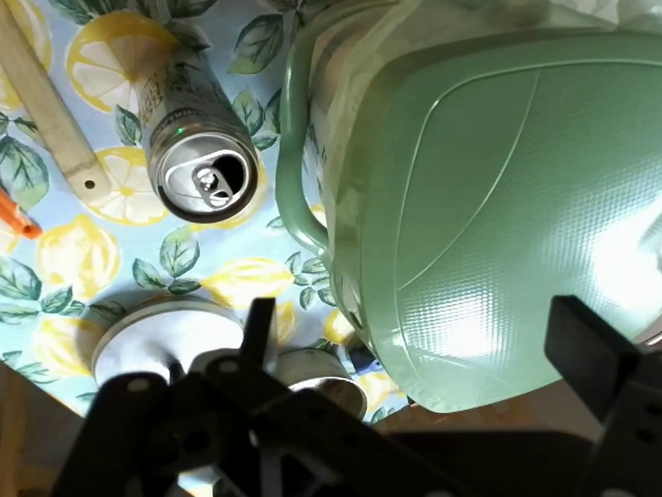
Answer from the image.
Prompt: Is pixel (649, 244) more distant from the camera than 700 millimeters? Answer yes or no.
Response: no

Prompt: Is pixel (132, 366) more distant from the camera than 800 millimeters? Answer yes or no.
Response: no

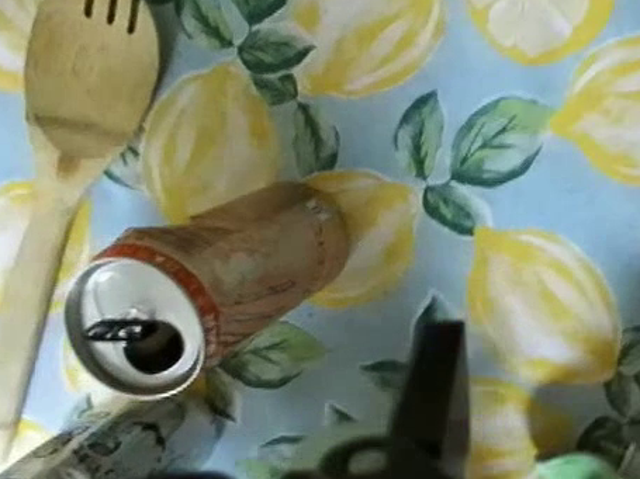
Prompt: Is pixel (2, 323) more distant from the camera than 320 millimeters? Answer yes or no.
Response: yes

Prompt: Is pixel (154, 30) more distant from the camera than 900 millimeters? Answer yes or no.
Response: no

